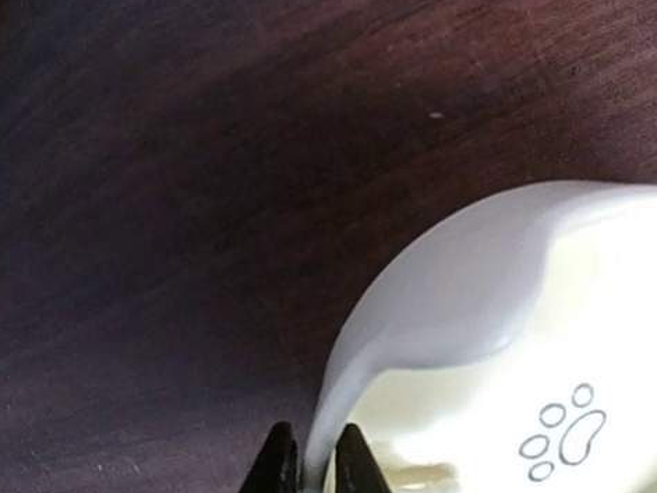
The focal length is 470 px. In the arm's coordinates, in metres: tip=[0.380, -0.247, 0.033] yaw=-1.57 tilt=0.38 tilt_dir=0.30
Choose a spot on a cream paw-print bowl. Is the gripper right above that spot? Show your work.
Cream paw-print bowl: at (540, 366)
Where the gripper would land: (318, 442)
Offset right in the picture ≈ 0.051 m
Offset up in the picture ≈ 0.014 m
Picture right, in the arm's axes = (cos(yaw), sin(yaw)) = (cos(-1.57), sin(-1.57)) = (0.001, -1.000)
Picture up, in the arm's axes = (-sin(yaw), cos(yaw)) = (1.000, 0.001)
Move = offset right · picture right + offset up · picture up = 0.051 · (0.001, -1.000) + 0.014 · (1.000, 0.001) = (0.014, -0.051) m
New position = tip + move = (0.380, -0.247) + (0.014, -0.051) = (0.394, -0.298) m
Length of the move = √(0.014² + (-0.051)²) = 0.053 m
Lined up (within 0.02 m)? 0.053 ≥ 0.02, so no
